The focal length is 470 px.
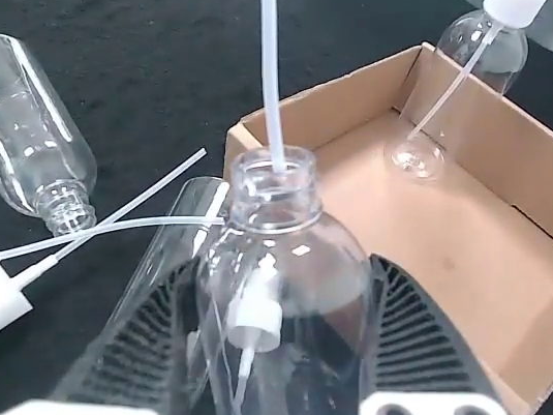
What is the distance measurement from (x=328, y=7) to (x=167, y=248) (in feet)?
0.787

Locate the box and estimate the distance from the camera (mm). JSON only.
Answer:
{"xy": [452, 225], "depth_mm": 251}

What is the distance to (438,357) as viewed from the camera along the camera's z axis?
0.090 metres

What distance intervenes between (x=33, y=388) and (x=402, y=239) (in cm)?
17.3

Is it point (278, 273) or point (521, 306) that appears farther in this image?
point (521, 306)

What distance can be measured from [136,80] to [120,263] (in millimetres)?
113

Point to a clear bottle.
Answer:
(282, 275)

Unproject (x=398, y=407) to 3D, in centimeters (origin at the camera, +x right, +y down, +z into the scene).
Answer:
(2.0, 3.3, 7.9)

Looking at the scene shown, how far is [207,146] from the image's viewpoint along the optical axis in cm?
25.0

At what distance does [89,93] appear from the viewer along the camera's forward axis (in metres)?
0.256

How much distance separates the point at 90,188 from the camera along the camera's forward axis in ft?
0.721

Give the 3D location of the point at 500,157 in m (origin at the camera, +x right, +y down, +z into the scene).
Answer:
(0.124, -0.028, 0.259)

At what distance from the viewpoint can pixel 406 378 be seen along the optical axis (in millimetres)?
88

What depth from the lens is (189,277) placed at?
11.6 cm

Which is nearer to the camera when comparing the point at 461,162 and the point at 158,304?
the point at 158,304

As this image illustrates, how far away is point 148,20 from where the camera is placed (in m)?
0.298

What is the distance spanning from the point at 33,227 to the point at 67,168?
3.1 cm

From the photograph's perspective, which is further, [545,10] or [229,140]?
[545,10]

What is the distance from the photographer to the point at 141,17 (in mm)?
298
